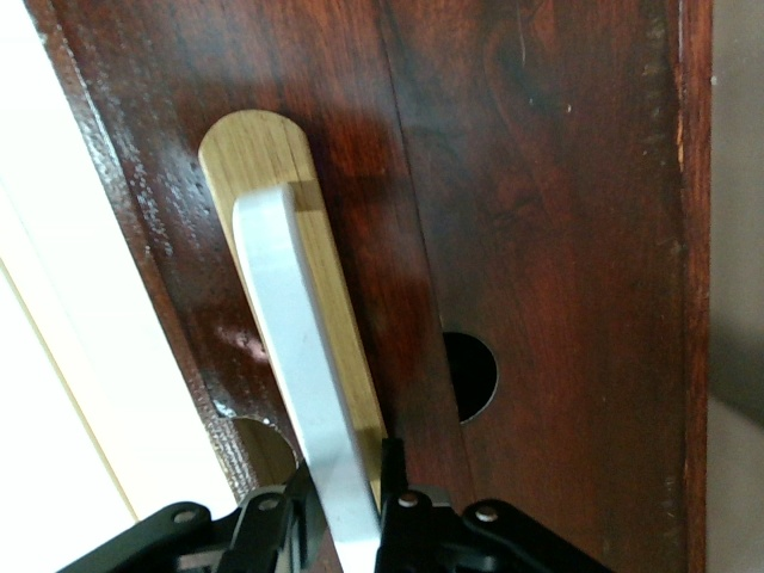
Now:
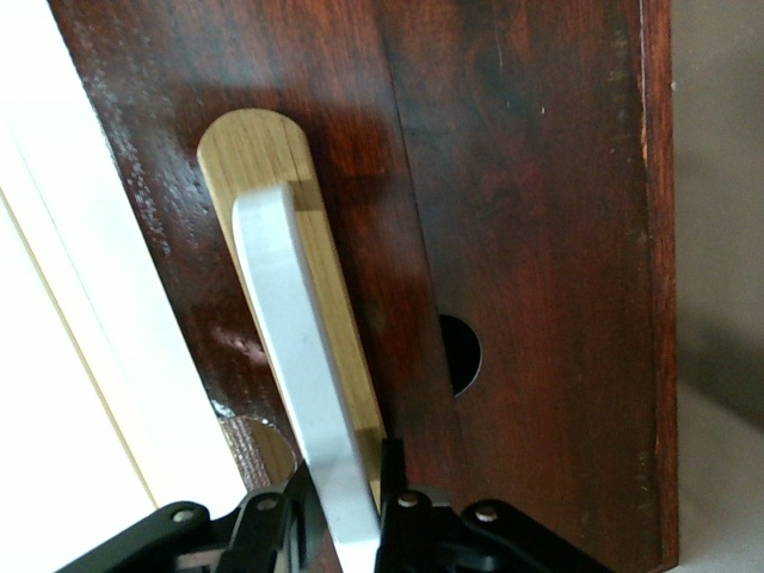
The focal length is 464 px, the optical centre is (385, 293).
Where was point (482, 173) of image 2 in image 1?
[502, 178]
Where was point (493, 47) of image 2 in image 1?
[515, 37]
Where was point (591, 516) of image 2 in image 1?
[613, 544]
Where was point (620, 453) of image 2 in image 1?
[645, 477]
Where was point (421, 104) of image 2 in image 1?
[435, 101]
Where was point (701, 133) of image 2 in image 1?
[746, 132]
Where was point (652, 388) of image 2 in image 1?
[681, 409]
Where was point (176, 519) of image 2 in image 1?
on the gripper
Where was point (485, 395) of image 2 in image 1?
[501, 418]
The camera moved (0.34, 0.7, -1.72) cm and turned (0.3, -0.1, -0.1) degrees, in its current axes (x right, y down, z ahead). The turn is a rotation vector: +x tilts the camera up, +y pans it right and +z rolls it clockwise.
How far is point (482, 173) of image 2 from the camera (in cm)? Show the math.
In image 1: (502, 178)
Lens distortion: small
Corrected for the turn = (502, 178) rotated by (-0.3, 0.1, 0.1) degrees = (503, 181)
Disparity in x = 503 − 482 = 21 px
Pixels from centre = 503 − 385 = 118 px
Depth = (focal length × move right − pixels from centre × move ahead) ÷ disparity = (464 × 0.34 − 118 × (-1.72)) ÷ 21 = (157.76 − (-202.96)) ÷ 21 = 360.72 ÷ 21 = 17.2 cm
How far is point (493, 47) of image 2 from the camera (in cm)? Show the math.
In image 1: (515, 37)
Lens distortion: small
Corrected for the turn = (515, 37) rotated by (-0.3, 0.1, 0.1) degrees = (516, 40)
Disparity in x = 516 − 493 = 23 px
Pixels from centre = 516 − 385 = 131 px
Depth = (focal length × move right − pixels from centre × move ahead) ÷ disparity = (464 × 0.34 − 131 × (-1.72)) ÷ 23 = (157.76 − (-225.32)) ÷ 23 = 383.08 ÷ 23 = 16.7 cm
